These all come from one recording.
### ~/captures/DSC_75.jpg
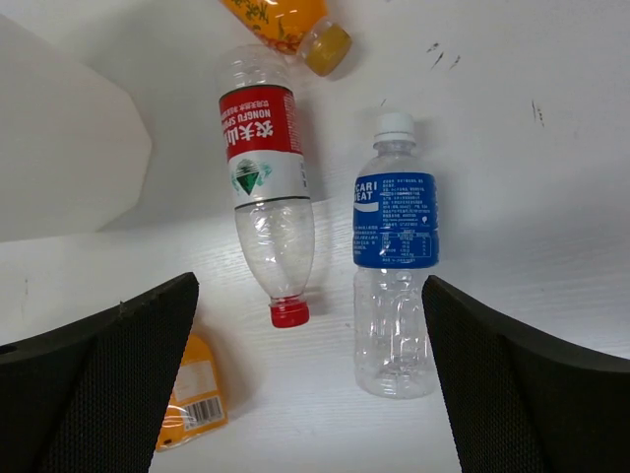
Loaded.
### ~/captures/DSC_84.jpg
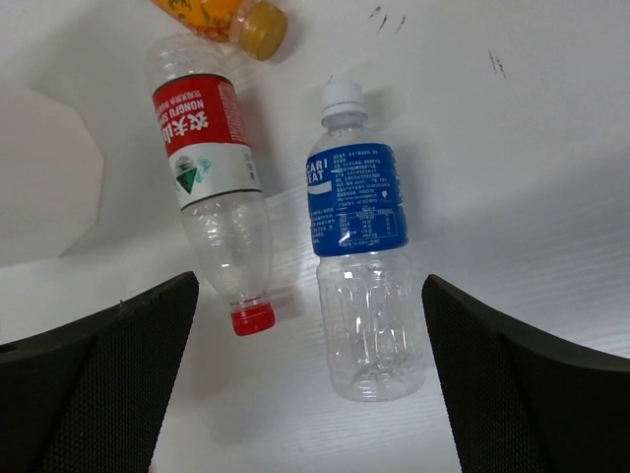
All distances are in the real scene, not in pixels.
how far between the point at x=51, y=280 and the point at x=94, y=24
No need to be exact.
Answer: Approximately 260 millimeters.
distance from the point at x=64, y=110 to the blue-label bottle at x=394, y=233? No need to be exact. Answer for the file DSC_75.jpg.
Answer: Approximately 263 millimeters.
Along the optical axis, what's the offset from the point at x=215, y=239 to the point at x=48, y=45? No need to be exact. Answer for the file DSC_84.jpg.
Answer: Approximately 111 millimeters.
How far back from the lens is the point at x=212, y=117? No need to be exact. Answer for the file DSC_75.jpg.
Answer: Approximately 377 millimeters.
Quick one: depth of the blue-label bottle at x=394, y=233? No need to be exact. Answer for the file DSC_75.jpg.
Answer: Approximately 279 millimeters.
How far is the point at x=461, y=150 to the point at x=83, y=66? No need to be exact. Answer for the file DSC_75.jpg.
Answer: Approximately 328 millimeters.
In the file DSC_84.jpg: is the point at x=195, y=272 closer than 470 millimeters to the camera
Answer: Yes.
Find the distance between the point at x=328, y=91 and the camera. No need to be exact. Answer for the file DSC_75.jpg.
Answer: Approximately 346 millimeters.
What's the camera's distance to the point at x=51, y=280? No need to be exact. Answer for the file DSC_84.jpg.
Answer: Approximately 395 millimeters.
